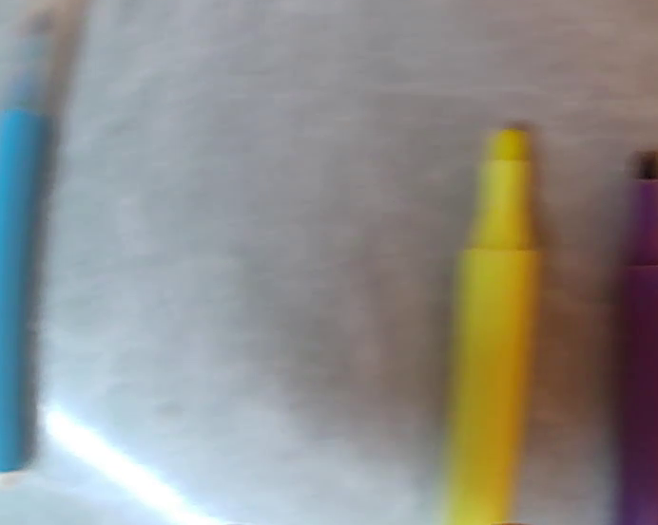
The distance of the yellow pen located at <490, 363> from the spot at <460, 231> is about 1.3 inches.
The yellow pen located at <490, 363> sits 5.2 inches from the camera.
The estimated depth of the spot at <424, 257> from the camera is 5.8 inches.
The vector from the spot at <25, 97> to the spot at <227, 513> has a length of 4.7 inches.
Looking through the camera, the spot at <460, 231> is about 5.7 inches away.
